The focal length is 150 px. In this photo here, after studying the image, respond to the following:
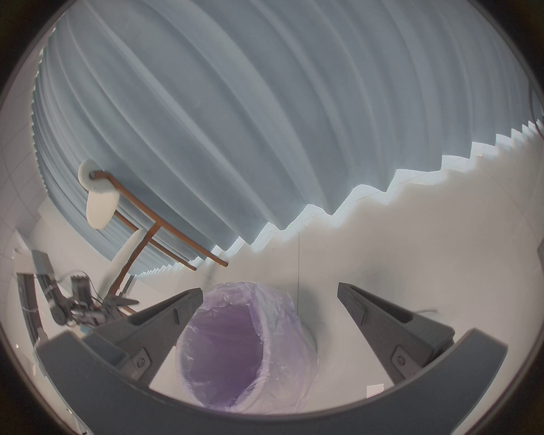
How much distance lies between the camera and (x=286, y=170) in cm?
50.6

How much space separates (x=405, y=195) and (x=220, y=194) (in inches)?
26.39

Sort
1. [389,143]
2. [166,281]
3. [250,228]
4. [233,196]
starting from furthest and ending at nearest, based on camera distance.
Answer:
[166,281] → [250,228] → [233,196] → [389,143]

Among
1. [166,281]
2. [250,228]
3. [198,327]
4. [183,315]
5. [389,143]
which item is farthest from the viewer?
[166,281]

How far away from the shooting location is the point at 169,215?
0.680 metres

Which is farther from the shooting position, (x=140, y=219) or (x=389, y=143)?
(x=140, y=219)

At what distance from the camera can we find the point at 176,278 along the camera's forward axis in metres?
0.972

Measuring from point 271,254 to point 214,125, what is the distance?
1.644 feet

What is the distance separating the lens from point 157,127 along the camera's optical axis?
37.1 cm

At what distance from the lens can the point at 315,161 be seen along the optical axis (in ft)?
1.250

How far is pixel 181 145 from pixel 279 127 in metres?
0.348

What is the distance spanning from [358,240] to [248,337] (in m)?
0.405

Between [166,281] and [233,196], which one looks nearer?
[233,196]

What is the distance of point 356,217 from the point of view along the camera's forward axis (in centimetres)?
46.2

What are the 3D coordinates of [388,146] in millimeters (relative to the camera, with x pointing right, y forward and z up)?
(353, 338, 213)

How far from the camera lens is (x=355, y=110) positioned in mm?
294

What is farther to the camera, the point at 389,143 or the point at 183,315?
the point at 389,143

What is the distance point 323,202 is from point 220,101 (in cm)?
45.1

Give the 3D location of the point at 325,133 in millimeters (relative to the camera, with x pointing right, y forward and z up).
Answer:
(156, 375, 242)

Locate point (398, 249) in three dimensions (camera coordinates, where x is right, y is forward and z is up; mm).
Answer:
(340, 310, -85)

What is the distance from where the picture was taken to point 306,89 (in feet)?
1.010

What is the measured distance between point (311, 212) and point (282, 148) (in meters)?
0.293

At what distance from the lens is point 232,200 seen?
57.6cm
